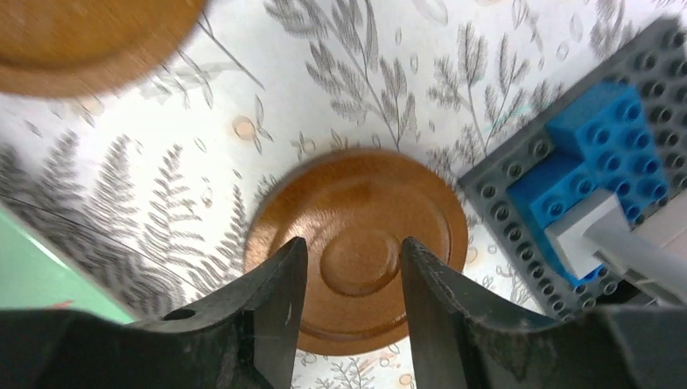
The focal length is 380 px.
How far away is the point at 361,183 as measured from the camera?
168 millimetres

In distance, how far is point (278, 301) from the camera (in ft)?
0.32

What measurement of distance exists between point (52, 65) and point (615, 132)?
0.22 m

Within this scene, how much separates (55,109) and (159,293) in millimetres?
86

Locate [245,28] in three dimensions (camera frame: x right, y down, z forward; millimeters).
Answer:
(-37, -63, 144)

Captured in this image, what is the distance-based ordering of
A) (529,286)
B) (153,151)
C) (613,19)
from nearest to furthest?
1. (153,151)
2. (613,19)
3. (529,286)

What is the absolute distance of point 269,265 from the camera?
0.11 m

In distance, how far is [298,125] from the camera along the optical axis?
16.1cm

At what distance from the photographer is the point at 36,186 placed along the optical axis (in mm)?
148

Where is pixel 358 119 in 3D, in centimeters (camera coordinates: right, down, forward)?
(0.7, -3.3, 16.6)

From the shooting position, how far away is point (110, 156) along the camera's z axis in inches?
5.90

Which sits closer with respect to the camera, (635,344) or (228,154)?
(635,344)

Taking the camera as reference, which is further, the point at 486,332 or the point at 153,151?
the point at 153,151

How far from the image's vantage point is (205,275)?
0.18m

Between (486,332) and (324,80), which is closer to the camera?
(486,332)

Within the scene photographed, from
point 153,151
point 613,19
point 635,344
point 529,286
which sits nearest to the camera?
point 635,344

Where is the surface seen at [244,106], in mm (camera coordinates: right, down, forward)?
(-40, -35, 154)

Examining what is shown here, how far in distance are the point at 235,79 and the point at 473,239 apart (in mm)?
142

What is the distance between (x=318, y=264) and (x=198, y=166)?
6.8 centimetres

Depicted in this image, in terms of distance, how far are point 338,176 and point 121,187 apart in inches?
3.48

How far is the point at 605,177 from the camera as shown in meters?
0.17

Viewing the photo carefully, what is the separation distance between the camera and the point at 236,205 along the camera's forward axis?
0.551 ft
